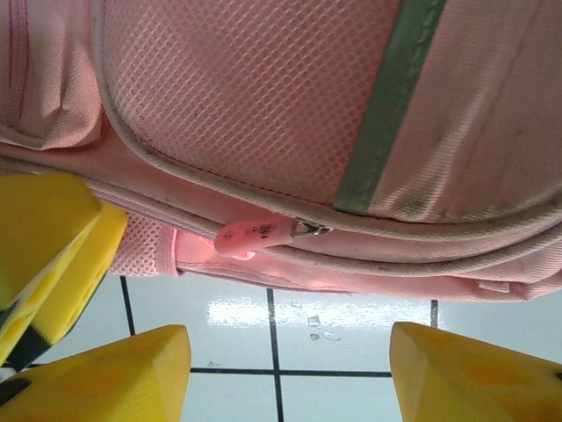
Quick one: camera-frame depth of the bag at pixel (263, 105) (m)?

0.094 m

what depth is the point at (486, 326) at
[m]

0.208 m

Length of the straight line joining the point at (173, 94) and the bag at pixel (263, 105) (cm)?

2.7 cm

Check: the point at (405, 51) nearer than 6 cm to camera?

No

